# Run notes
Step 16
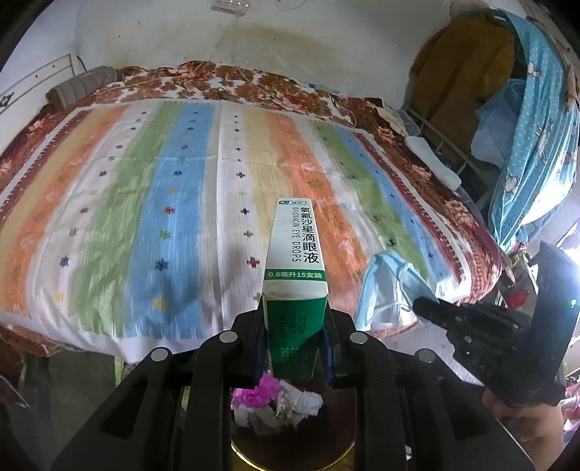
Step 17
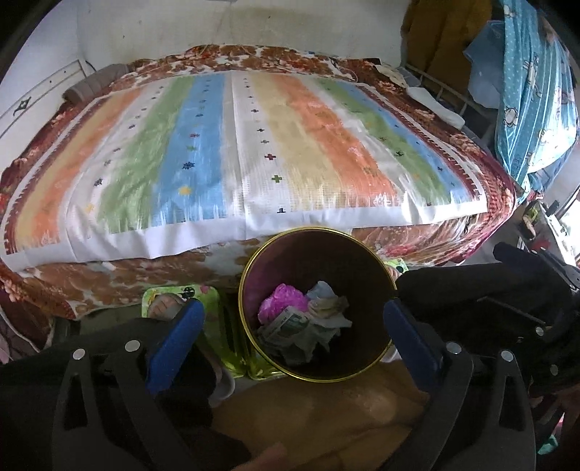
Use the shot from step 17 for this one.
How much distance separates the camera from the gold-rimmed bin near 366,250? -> 36.7 cm
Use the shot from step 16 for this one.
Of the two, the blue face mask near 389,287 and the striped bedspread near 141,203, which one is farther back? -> the striped bedspread
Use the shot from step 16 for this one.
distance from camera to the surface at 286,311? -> 8.1 cm
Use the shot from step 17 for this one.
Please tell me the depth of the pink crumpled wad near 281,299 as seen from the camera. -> 45.9 cm
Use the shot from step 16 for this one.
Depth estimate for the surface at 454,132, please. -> 89.5 cm
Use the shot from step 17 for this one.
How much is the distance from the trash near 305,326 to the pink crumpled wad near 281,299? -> 7.6 cm
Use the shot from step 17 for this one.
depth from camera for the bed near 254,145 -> 39.5 cm
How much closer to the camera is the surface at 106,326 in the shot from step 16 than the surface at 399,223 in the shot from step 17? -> 19.1 cm
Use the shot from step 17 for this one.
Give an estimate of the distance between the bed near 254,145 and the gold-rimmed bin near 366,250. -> 28.4 cm
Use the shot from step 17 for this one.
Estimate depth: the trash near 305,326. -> 43.4 cm
